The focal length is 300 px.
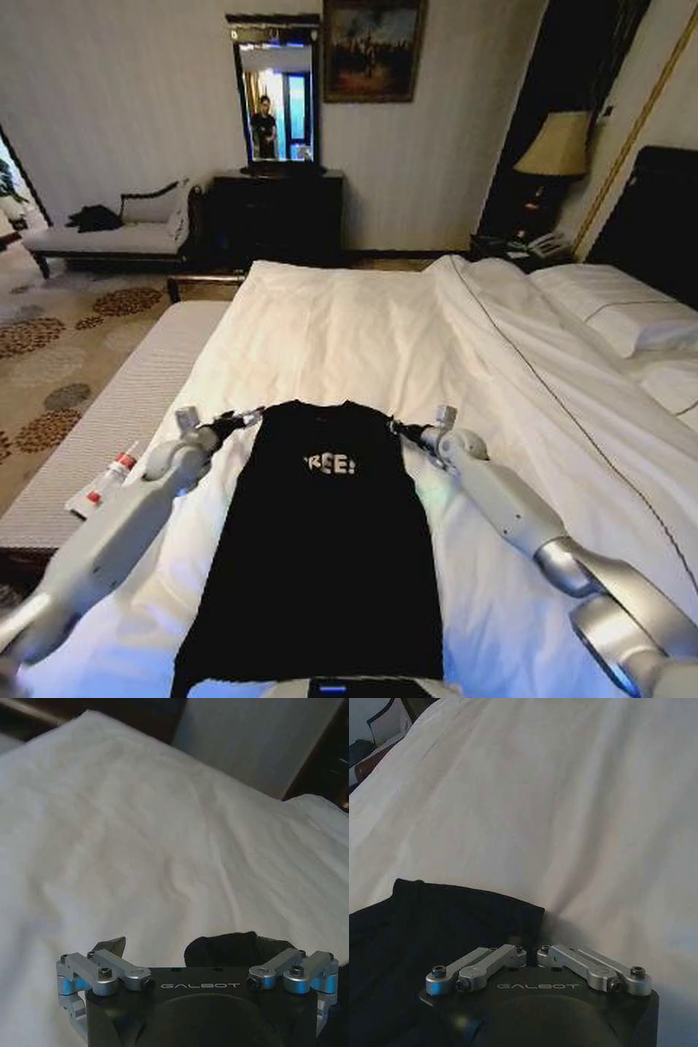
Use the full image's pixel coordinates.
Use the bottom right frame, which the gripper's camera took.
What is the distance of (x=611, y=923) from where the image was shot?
0.599ft

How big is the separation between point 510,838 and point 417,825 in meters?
0.184

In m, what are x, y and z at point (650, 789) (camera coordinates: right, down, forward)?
(0.096, -0.063, 0.228)

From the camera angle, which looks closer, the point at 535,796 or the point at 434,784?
the point at 535,796

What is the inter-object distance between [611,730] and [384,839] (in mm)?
322

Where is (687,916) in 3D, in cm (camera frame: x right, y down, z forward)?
(8.8, 2.3, 16.1)

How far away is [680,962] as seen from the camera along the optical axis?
0.491ft

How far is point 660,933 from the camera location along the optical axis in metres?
0.163

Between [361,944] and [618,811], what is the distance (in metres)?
0.252

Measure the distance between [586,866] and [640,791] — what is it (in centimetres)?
7.5

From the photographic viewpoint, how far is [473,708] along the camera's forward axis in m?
0.735

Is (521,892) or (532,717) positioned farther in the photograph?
(532,717)

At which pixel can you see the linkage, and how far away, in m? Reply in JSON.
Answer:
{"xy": [559, 957], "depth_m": 0.153}

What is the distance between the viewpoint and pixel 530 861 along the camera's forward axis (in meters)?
0.248

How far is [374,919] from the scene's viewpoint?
11.00 inches

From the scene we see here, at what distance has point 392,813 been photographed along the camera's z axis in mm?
472

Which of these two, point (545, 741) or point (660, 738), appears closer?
point (660, 738)

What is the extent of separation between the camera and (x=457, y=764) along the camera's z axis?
0.498m
